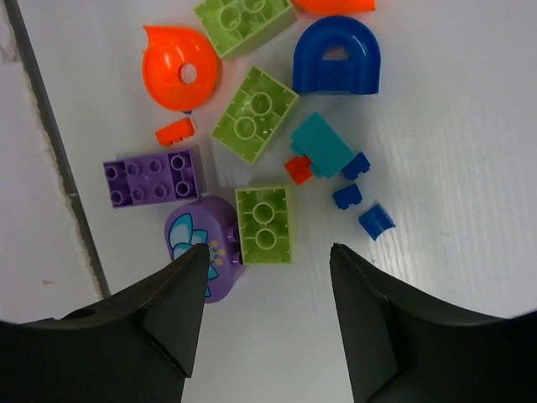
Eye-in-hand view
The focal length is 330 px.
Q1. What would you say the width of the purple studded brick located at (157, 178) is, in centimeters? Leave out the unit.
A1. 3.0

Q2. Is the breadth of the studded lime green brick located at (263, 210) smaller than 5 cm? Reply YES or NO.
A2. YES

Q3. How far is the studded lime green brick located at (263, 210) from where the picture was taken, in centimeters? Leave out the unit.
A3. 20.0

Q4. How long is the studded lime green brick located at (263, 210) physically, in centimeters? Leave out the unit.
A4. 4.5

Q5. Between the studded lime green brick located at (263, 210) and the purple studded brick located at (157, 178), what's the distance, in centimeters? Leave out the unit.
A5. 7.1

